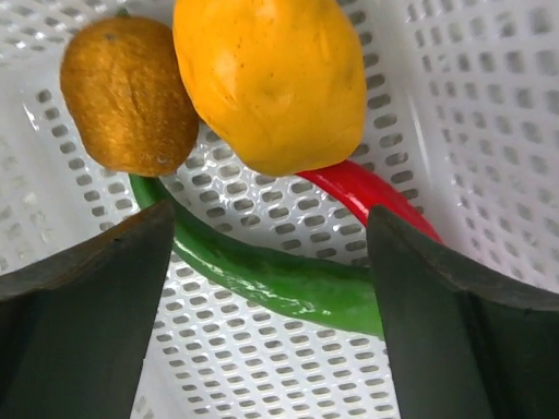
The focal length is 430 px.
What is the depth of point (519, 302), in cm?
6.5
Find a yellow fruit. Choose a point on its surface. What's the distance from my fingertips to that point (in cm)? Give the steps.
Where the fingertips would meet: at (267, 213), depth ≈ 14.9 cm
Yellow fruit: at (268, 47), depth ≈ 13.6 cm
Ahead = object depth − fingertip depth = 13.6 − 14.9 = -1.3 cm
Right of the fingertips ≈ 0.1 cm
Down from the fingertips ≈ -5.4 cm
Total distance = √(ahead² + right² + down²) = √((-1.3)² + 0.1² + (-5.4)²) = 5.6 cm
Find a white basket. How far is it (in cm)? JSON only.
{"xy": [484, 4], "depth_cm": 11.9}
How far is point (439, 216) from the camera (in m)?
0.205
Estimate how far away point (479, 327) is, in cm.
6.4
